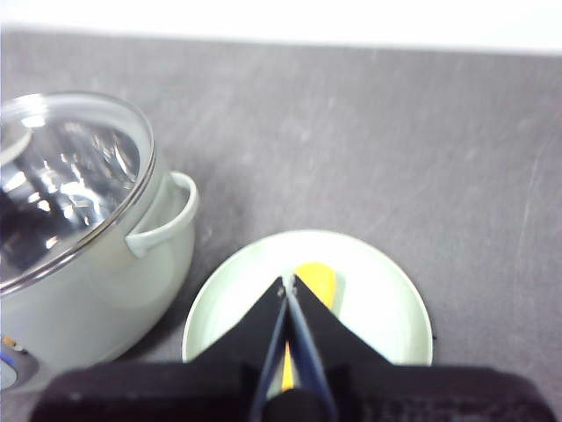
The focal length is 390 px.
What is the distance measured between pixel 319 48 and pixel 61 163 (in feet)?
1.642

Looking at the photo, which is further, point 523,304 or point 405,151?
point 405,151

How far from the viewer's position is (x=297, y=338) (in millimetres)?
103

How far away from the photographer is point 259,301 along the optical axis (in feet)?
0.357

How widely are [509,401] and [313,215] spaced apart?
0.396 metres

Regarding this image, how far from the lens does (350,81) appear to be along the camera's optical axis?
0.642 metres

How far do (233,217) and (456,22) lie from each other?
0.499 meters

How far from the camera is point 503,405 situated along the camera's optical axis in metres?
0.053

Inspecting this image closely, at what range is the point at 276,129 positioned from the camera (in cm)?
57.2

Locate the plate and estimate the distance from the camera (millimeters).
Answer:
(386,300), 355 millimeters

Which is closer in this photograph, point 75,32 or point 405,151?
point 405,151

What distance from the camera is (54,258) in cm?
24.9

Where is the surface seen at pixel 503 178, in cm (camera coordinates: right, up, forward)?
(24.8, 3.6, 45.8)

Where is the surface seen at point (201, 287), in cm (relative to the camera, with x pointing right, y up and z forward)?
(-8.6, -7.8, 39.5)

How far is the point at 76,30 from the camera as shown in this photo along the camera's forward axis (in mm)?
916

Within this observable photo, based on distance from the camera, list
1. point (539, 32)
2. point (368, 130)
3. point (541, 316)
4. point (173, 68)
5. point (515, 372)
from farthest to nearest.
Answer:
1. point (173, 68)
2. point (539, 32)
3. point (368, 130)
4. point (541, 316)
5. point (515, 372)

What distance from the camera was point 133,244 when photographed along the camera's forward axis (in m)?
0.287

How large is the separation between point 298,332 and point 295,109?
53.4 centimetres
